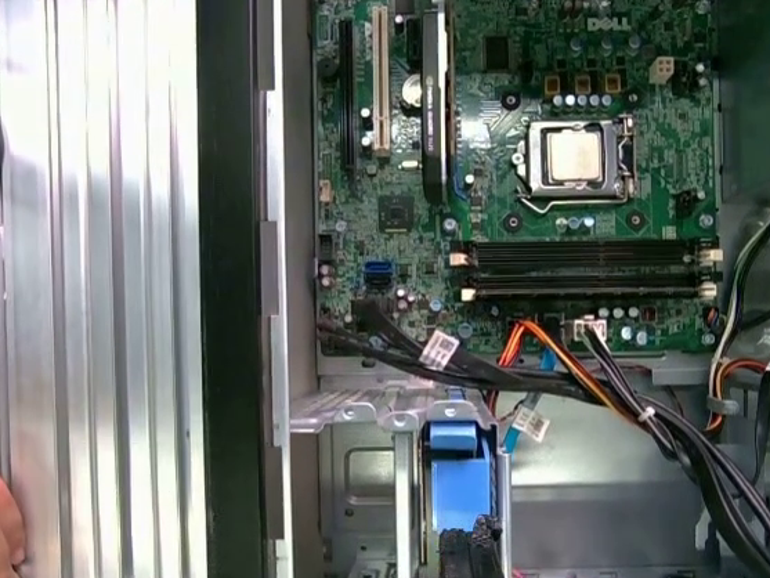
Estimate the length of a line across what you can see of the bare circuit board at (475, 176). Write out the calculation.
Real size ≈ 24.4 cm
Edge pixels: (318, 176), (715, 176)
Size in the image = 715 - 318 = 397 px
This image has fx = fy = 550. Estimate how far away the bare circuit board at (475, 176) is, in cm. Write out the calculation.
Distance from the camera = focal length × real size / size in the image = 550 × 24.4 / 397 = 33.8 cm
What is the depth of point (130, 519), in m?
0.354
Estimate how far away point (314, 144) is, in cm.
33.5
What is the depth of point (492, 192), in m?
0.334
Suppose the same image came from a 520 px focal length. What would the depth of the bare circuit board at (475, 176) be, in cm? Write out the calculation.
Distance from the camera = focal length × real size / size in the image = 520 × 24.4 / 397 = 32.0 cm
